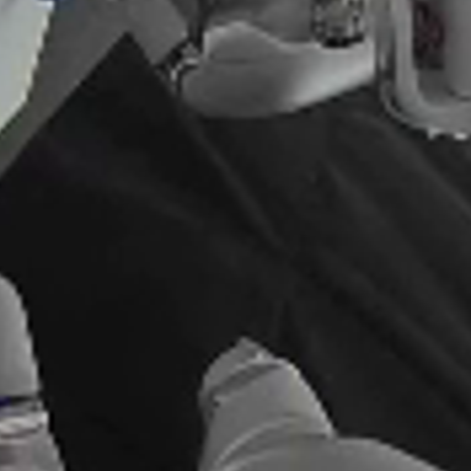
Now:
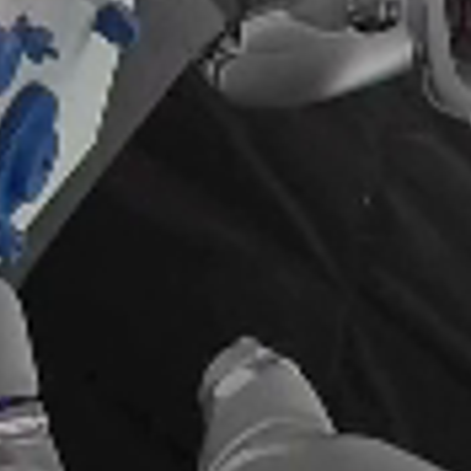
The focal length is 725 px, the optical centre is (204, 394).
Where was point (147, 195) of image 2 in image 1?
[86, 163]
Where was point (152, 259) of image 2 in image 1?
[89, 228]
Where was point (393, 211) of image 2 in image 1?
[335, 189]
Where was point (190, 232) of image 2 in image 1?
[128, 202]
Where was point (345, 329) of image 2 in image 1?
[282, 305]
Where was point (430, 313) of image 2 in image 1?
[369, 292]
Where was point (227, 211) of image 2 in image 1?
[167, 182]
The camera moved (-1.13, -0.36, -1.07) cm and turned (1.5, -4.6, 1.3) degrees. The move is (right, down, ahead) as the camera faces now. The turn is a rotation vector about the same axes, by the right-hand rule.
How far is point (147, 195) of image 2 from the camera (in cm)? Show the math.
Match in image 1: (86, 163)
Lens distortion: too large to triangulate
Depth: about 123.5 cm
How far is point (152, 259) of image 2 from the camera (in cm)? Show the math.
Match in image 1: (89, 228)
Lens distortion: too large to triangulate
Depth: about 115.2 cm
